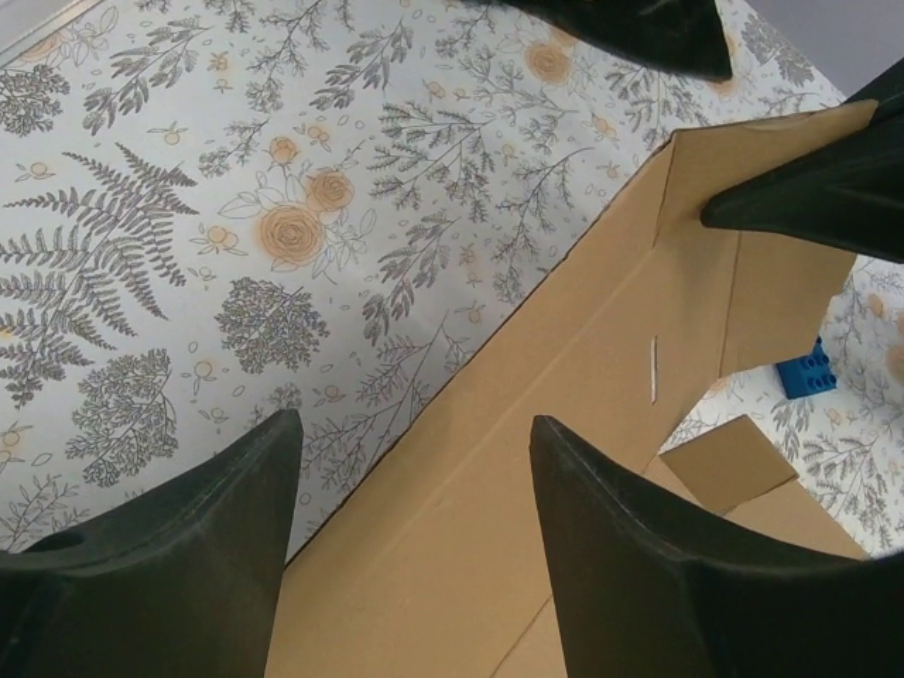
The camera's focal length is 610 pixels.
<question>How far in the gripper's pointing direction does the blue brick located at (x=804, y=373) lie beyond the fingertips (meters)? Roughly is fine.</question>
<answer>0.20 m.</answer>
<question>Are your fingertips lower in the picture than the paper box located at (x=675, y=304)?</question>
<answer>Yes.</answer>
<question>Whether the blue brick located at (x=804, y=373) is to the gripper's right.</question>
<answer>Yes.</answer>
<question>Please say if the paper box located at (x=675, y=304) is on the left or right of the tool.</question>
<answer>Right.</answer>
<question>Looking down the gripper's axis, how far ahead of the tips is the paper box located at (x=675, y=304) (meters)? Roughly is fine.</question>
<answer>0.10 m.</answer>
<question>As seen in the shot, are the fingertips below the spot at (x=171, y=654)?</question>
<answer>No.</answer>
